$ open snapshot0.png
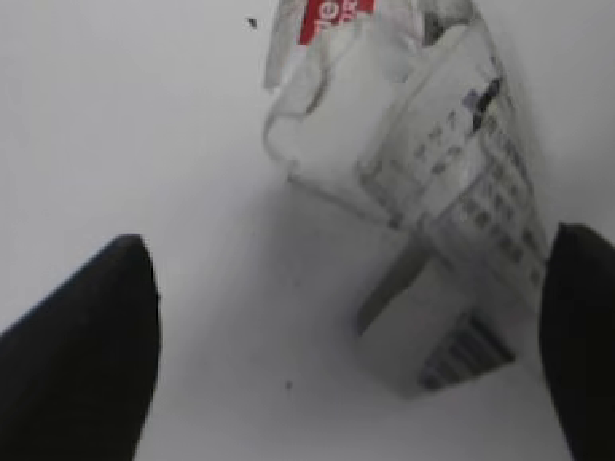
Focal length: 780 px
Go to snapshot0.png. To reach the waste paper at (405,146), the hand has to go right.
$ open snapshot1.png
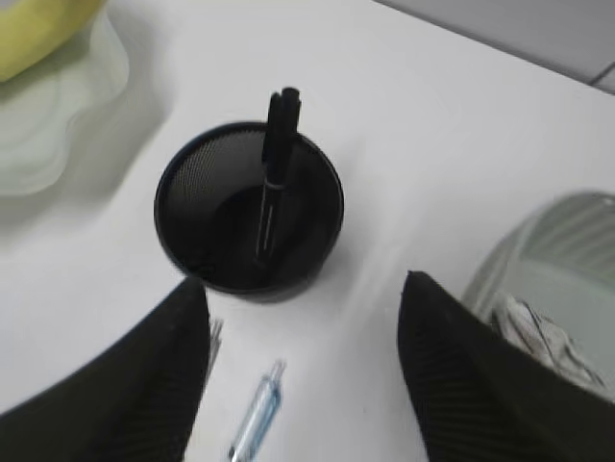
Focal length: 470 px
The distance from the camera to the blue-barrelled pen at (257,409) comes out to 279 millimeters.
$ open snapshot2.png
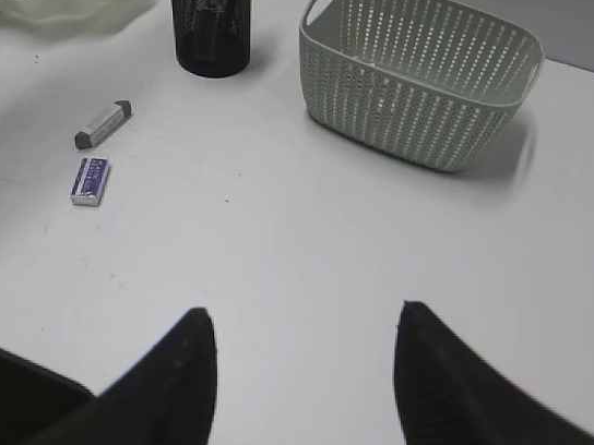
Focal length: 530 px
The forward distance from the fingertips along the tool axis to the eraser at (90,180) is 320 millimeters.
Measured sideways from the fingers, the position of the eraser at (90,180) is 171 millimeters left.
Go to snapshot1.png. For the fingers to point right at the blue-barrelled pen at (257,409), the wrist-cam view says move down.
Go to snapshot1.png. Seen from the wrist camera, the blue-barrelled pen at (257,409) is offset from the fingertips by 26 millimeters left.
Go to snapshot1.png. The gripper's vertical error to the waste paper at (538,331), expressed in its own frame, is 95 millimeters down.
